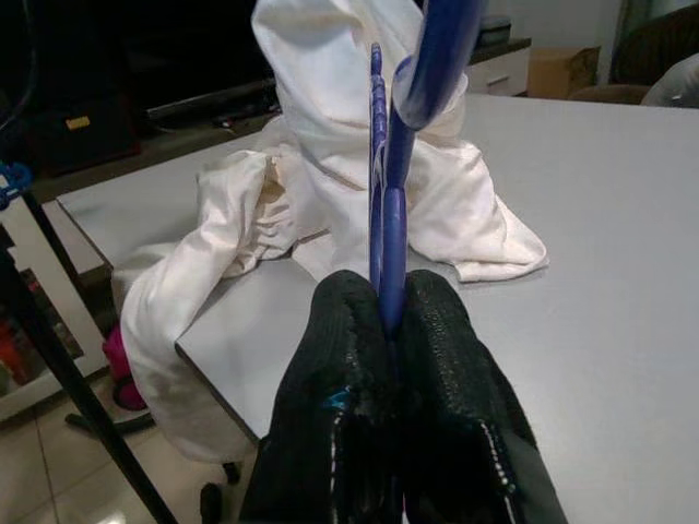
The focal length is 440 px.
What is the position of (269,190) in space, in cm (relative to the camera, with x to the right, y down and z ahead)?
(-6.8, -6.5, 39.8)

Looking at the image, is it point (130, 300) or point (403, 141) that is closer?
point (403, 141)

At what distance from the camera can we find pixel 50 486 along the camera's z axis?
107.5 centimetres

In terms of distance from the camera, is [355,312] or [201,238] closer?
[355,312]

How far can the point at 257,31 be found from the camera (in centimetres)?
27.7

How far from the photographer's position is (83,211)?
0.598 metres

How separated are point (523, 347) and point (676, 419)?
3.04 inches

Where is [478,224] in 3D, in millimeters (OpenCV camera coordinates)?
(101, -28, 329)

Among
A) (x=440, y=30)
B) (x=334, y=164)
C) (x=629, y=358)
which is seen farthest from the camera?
(x=334, y=164)

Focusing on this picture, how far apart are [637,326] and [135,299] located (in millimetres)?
358

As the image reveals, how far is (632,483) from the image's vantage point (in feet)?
0.607

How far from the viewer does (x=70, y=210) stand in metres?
0.610

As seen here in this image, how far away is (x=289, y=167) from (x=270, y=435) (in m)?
0.350

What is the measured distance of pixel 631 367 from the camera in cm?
23.7

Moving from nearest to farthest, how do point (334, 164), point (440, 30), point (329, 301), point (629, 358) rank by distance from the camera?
point (440, 30), point (329, 301), point (629, 358), point (334, 164)

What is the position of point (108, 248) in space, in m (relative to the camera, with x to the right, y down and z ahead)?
(-0.242, -0.015, 0.454)

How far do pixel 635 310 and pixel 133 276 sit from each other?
1.258 ft

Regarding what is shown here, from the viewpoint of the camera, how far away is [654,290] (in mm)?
287

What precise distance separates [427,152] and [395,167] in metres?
0.262

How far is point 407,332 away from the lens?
7.5cm

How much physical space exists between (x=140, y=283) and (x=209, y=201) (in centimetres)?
9.0

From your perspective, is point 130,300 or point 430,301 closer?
point 430,301

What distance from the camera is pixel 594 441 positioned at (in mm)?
203
